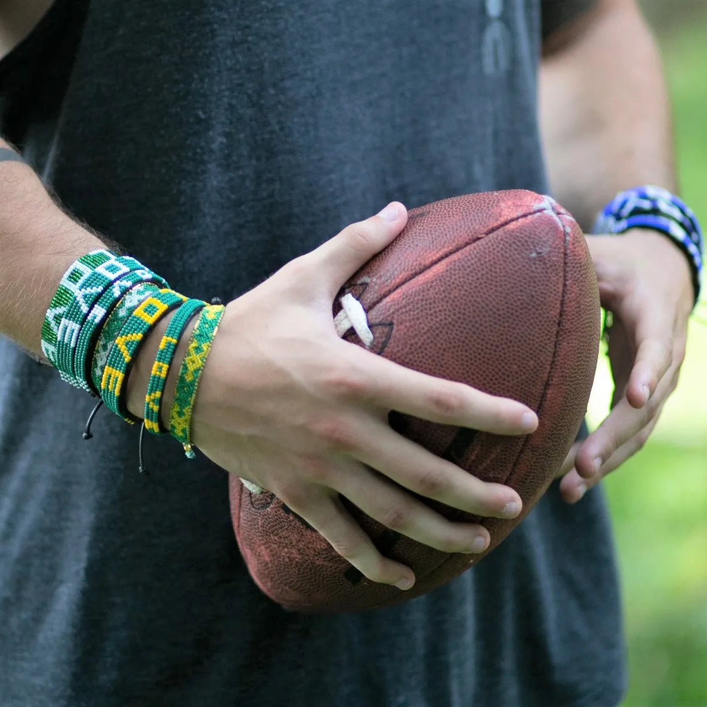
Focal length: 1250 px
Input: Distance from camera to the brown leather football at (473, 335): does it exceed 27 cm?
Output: yes
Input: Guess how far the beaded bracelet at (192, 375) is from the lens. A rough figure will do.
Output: 61 cm
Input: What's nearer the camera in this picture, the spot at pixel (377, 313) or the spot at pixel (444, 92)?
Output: the spot at pixel (377, 313)
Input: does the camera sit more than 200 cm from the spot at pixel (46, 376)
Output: no
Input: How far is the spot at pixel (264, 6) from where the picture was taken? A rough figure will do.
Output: 74 cm
